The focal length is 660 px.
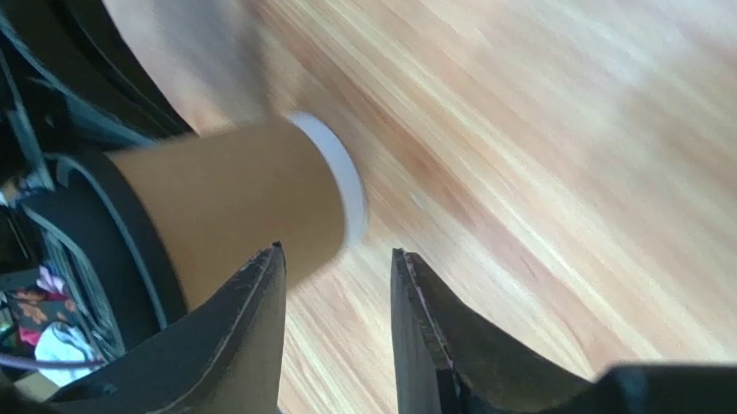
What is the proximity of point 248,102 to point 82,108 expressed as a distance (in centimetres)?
7.4

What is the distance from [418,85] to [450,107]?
0.014 meters

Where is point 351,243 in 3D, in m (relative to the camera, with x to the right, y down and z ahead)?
(-0.007, 0.015, 0.267)

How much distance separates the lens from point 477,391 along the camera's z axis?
0.070 m

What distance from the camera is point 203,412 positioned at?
0.208 feet

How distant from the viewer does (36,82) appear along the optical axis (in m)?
0.258

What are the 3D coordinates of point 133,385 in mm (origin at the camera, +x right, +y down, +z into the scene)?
(-26, 20, 73)

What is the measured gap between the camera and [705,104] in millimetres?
142

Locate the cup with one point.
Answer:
(230, 205)

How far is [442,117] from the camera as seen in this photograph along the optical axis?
0.207 metres

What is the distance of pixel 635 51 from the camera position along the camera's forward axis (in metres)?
0.150

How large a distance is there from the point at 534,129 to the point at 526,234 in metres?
0.035

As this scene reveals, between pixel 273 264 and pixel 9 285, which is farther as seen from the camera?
pixel 9 285

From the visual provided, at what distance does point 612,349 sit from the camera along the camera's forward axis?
0.190 meters

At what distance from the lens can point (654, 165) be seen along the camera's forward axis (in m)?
0.157

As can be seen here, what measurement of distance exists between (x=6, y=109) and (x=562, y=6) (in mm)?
219

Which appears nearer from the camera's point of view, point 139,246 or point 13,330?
point 139,246

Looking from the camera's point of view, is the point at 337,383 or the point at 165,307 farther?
the point at 337,383
